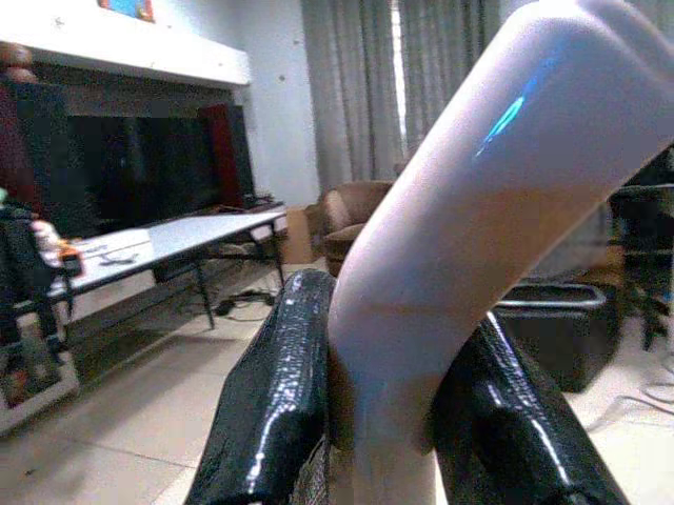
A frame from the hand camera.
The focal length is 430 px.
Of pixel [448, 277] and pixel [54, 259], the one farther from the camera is pixel [54, 259].
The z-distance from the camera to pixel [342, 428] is seven centimetres.
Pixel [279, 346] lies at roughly six centimetres from the camera.
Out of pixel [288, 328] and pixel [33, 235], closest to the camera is pixel [288, 328].
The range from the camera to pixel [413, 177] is six centimetres.
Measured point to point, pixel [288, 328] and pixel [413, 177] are three centimetres apart.
